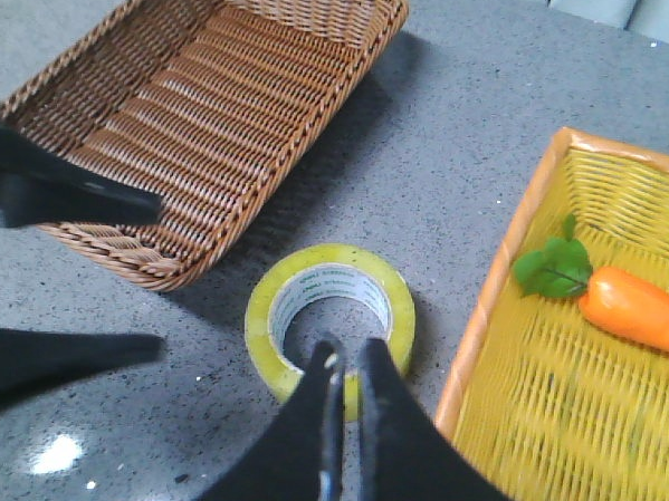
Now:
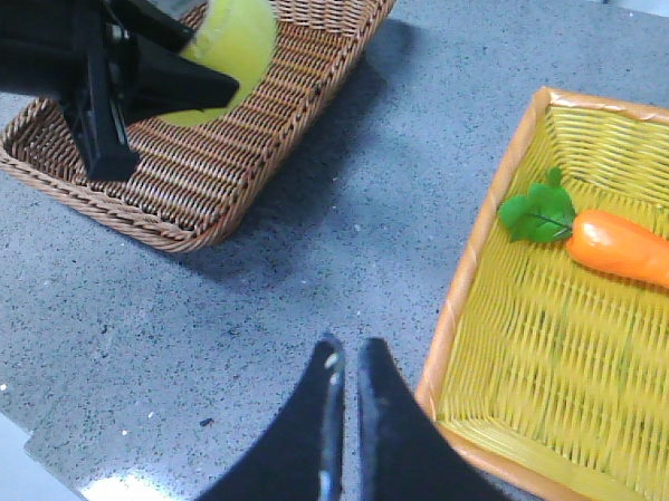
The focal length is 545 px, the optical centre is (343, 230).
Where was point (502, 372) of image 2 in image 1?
[505, 441]
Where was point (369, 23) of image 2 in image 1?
[378, 40]
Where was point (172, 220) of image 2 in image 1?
[153, 244]
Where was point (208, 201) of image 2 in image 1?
[193, 224]
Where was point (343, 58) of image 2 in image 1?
[349, 77]
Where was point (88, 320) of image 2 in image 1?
hidden
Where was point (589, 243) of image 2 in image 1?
[605, 305]
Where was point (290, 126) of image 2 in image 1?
[289, 150]
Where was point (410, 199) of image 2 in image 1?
[412, 234]
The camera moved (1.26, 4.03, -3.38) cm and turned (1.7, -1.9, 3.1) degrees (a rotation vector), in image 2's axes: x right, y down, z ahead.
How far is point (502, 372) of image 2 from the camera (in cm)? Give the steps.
Match in image 1: (505, 441)
Lens distortion: small
Without the rotation = (505, 441) rotated by (-1.7, 1.9, -3.1) degrees = (539, 452)
Parallax in y = 452 − 372 = 80 px
Pixels from centre = 452 − 230 = 222 px
Depth = (focal length × move down − pixels from centre × move ahead) ÷ parallax = (545 × 4.03 − 222 × (-3.38)) ÷ 80 = (2196.35 − (-750.36)) ÷ 80 = 2946.71 ÷ 80 = 36.8 cm
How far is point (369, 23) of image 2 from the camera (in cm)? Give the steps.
Match in image 1: (378, 40)
Lens distortion: small
Without the rotation = (378, 40) rotated by (-1.7, 1.9, -3.1) degrees = (386, 55)
Parallax in y = 55 − 23 = 32 px
Pixels from centre = 55 − 230 = -175 px
Depth = (focal length × move down − pixels from centre × move ahead) ÷ parallax = (545 × 4.03 − (-175) × (-3.38)) ÷ 32 = (2196.35 − 591.5) ÷ 32 = 1604.85 ÷ 32 = 50.2 cm
